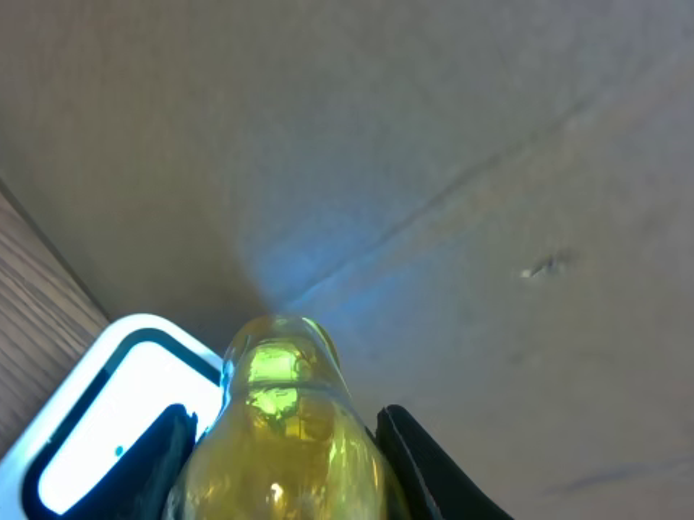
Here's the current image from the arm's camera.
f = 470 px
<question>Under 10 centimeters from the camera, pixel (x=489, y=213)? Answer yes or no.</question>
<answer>No</answer>
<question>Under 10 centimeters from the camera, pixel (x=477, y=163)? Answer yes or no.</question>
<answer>No</answer>
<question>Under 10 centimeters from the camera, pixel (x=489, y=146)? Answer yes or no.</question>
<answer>No</answer>
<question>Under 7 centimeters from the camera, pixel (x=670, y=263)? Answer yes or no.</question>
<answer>No</answer>
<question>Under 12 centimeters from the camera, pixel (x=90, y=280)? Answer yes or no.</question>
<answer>No</answer>
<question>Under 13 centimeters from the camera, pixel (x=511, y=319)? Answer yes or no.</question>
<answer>No</answer>
